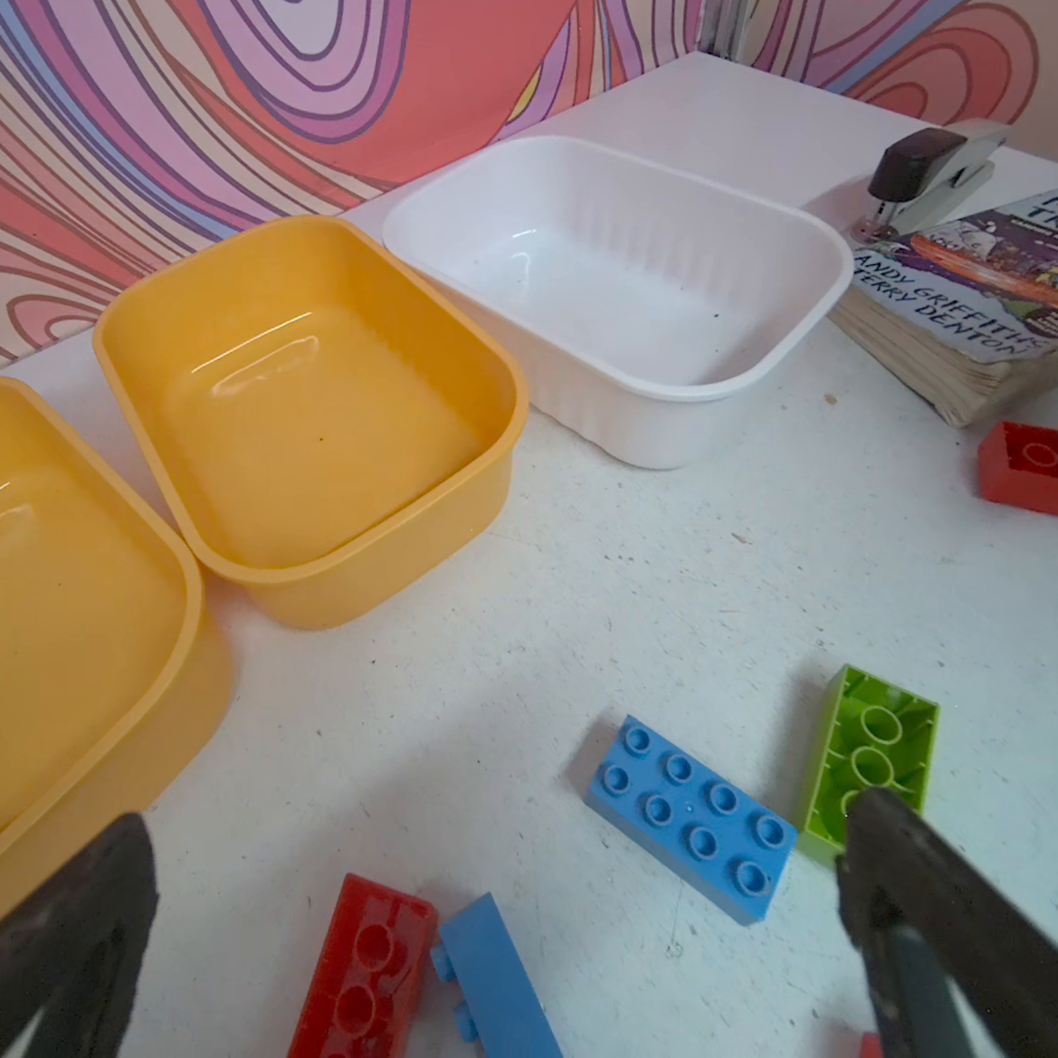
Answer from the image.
Estimate the distance from the camera to the red brick at <365, 969>. Use a full sentence.
The z-distance from the camera to the red brick at <365, 969> is 20 centimetres.
Find the distance between the studs-up blue brick at <691, 820> and the camera. Use a full sentence.
From the viewpoint of this photo, the studs-up blue brick at <691, 820> is 21 centimetres away.
Tell me if the studs-up blue brick at <691, 820> would slide into a 2 centimetres opening without touching the sides. Reply YES or NO.
NO
